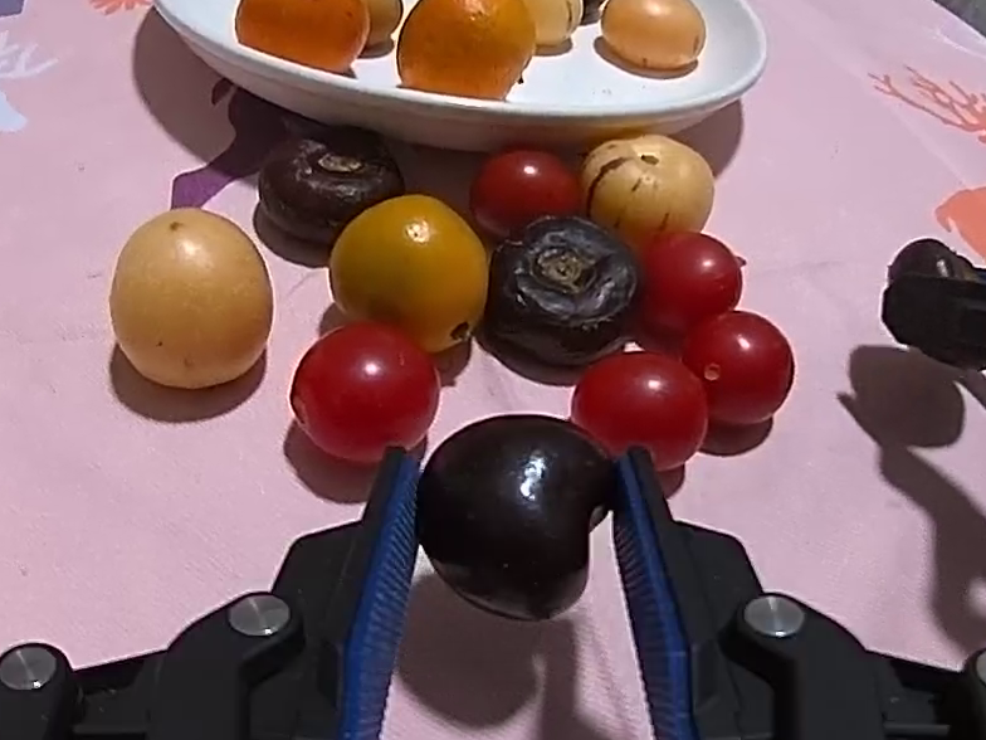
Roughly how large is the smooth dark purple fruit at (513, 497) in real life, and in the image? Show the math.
True span ≈ 3.2 cm
Endpoints: (480, 609), (538, 416)
Span in the image = √((538 - 480)² + (609 - 416)²) = 202 px
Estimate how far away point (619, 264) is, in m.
0.197
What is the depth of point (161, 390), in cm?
16.8
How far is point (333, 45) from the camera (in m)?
0.236
